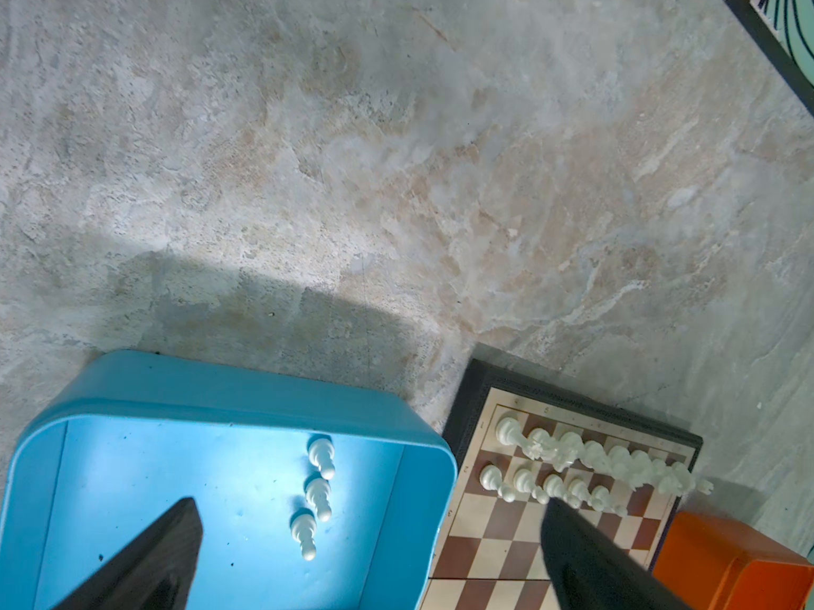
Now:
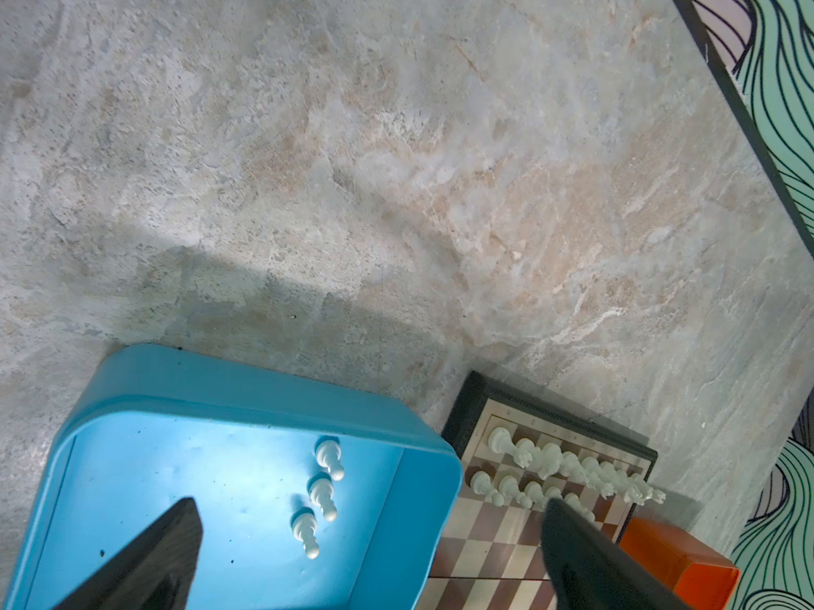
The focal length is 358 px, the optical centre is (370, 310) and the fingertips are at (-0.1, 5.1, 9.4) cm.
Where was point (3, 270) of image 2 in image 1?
out of view
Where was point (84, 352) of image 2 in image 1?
[64, 362]
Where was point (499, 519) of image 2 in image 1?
[517, 516]
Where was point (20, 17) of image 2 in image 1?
out of view
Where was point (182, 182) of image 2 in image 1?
[144, 188]
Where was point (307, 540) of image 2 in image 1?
[305, 542]
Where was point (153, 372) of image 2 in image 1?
[128, 377]
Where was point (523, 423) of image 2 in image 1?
[535, 412]
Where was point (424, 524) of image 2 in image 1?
[423, 524]
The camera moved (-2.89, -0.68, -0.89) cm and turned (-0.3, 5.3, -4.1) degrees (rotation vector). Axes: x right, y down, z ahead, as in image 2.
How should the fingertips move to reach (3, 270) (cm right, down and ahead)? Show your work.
Match in image 1: out of view, so can't triangulate
Depth by eye ~ 14.4 cm
Right of the camera = (x - centre x) * depth / focal length = (3 - 370) * 14.4 / 358 = -14.8 cm
Down from the camera = (y - centre y) * depth / focal length = (270 - 310) * 14.4 / 358 = -1.6 cm
From the fingertips = (right, down, depth) - fingertips = (-14.8, -1.6, 14.4) - (-0.1, 5.1, 9.4) = (-14.7, -6.7, 5.0) cm
Is that point where the fingertips would close? no
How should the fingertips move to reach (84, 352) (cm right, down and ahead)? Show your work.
Match in image 1: (64, 362)
Lens distortion: small
Corrected for the turn = (64, 362) rotated by (0.3, -5.3, 4.1) degrees = (-1, 339)
Parallax in x = -1 - 84 = -85 px
Pixels from centre = -1 - 370 = -371 px
Depth = (focal length * move right - pixels from centre * move ahead) / parallax = (358 * (-2.89) - (-371) * (-0.89)) / (-85) = (-1034.62 - 330.19) / (-85) = -1364.81 / (-85) = 16.1 cm
Right of the camera ~ -12.9 cm
Down from the camera ~ 1.7 cm
From the fingertips = (right, down, depth) - fingertips = (-12.9, 1.7, 16.1) - (-0.1, 5.1, 9.4) = (-12.8, -3.4, 6.7) cm
Is that point where the fingertips would close? no
